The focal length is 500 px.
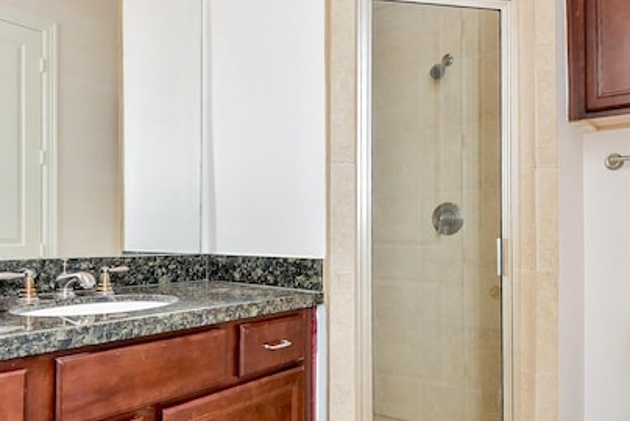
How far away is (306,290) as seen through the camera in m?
1.58

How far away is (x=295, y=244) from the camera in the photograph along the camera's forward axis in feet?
5.44

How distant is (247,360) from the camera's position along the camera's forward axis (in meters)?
1.32

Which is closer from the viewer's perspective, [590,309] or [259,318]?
[259,318]

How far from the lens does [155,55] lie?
1.87m

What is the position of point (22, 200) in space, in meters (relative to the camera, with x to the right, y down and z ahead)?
(-0.87, -0.03, 1.48)

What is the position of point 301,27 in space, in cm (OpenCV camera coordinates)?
(-4, -60, 168)

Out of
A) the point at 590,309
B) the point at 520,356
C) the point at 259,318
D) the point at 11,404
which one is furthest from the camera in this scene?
the point at 590,309

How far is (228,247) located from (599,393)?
1.70m

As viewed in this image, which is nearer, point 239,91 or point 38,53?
point 38,53

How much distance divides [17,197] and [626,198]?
2256 millimetres

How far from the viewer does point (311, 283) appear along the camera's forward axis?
1.58 meters

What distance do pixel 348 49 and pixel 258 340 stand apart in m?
0.92

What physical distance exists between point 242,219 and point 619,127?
1596 mm

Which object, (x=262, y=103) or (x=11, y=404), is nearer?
(x=11, y=404)

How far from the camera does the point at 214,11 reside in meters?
1.97

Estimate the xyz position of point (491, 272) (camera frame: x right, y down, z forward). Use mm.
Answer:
(646, 227, 1799)

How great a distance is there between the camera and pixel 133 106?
1811mm

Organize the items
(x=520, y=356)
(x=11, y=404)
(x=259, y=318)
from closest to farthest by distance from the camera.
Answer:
(x=11, y=404), (x=259, y=318), (x=520, y=356)

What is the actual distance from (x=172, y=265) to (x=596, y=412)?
6.23ft

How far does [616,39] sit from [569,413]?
142 centimetres

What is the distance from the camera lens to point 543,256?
163cm

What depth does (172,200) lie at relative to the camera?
1897 millimetres
